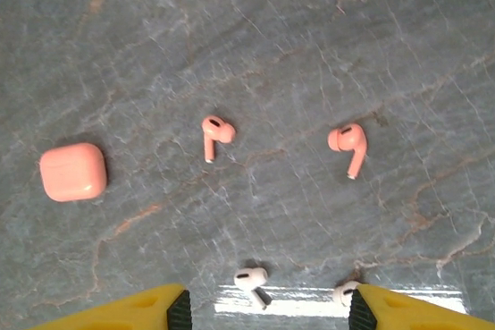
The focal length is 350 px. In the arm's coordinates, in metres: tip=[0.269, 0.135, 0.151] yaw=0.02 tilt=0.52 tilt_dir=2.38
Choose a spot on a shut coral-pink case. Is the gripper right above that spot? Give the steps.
Shut coral-pink case: pixel (72, 172)
Going straight down, the gripper lands at: (352, 206)
Error right in the picture ≈ -0.212 m
Error up in the picture ≈ 0.017 m
Picture right, in the arm's axes = (cos(yaw), sin(yaw)) = (cos(0.02), sin(0.02)) = (1.000, 0.020)
Picture up, in the arm's axes = (-sin(yaw), cos(yaw)) = (-0.020, 1.000)
Move = error right · picture right + error up · picture up = -0.212 · (1.000, 0.020) + 0.017 · (-0.020, 1.000) = (-0.212, 0.013) m
New position = tip + move = (0.269, 0.135) + (-0.212, 0.013) = (0.057, 0.148) m
Length of the move = √((-0.212)² + 0.013²) = 0.212 m
Lined up (within 0.02 m)? 0.212 ≥ 0.02, so no
